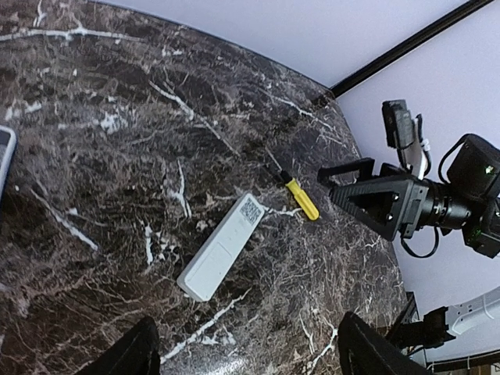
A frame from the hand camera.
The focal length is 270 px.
If the gripper must move toward the white remote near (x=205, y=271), should it shift right or left in this view?
=> Left.
If the gripper shifted slightly left, as seen from its camera, would its distance to the white remote become smaller or larger?
=> Smaller.
